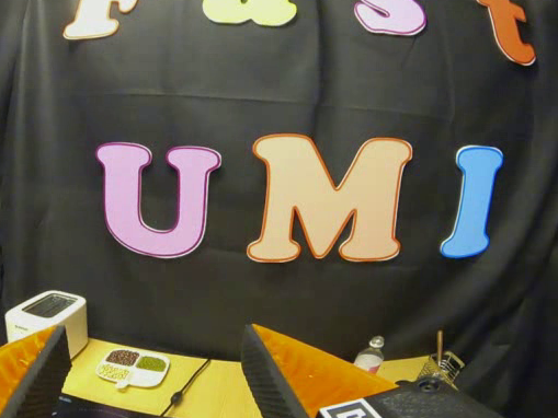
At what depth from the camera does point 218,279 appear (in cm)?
74.3

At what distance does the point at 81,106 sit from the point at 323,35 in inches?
23.57

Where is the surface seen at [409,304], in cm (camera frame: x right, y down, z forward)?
(32.8, 25.8, 77.7)

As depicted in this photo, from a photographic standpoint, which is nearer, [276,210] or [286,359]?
[286,359]

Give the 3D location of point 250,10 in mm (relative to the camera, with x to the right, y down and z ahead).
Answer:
(-31, -502, 674)

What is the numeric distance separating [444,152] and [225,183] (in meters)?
0.50

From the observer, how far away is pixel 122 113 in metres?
0.69

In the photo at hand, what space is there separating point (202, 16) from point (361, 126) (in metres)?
0.45

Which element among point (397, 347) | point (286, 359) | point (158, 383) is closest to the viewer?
point (286, 359)

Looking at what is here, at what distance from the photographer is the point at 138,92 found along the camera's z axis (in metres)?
0.69

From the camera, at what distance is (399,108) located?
706 millimetres

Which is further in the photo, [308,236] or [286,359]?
[308,236]

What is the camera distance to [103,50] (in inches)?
26.68

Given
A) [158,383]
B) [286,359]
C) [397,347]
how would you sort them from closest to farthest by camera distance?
1. [286,359]
2. [158,383]
3. [397,347]

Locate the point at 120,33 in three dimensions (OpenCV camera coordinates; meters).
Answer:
(-0.351, -0.479, 0.669)

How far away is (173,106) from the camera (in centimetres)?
69.0

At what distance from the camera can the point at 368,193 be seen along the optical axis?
713 millimetres

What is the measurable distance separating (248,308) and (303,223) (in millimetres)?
244

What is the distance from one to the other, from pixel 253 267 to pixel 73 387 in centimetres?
48.4

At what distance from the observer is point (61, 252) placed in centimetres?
72.9

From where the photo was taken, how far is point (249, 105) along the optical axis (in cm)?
69.1

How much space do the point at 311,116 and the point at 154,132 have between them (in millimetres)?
339
